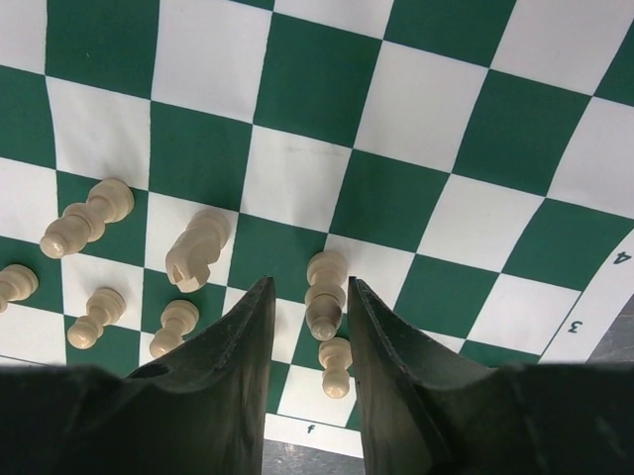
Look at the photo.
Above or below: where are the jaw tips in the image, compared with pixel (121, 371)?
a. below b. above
b
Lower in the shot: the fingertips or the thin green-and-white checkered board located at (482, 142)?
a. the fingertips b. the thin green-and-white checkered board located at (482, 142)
a
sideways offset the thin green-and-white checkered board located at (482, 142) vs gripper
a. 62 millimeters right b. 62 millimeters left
a
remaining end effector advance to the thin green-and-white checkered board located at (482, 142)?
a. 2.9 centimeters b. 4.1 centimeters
b
